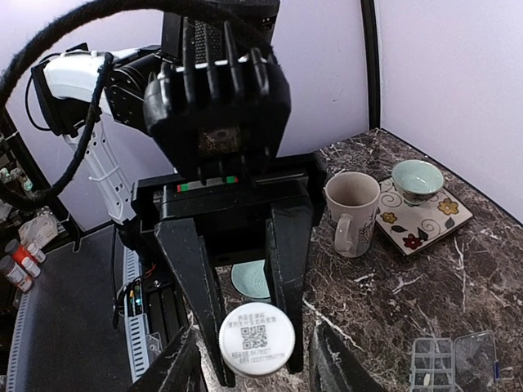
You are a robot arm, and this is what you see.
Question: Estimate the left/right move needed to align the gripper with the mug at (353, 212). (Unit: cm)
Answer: 15.0 cm to the right

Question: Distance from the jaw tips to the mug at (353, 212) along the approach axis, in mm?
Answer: around 298 mm

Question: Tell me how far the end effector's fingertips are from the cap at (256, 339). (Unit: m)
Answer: around 0.010 m

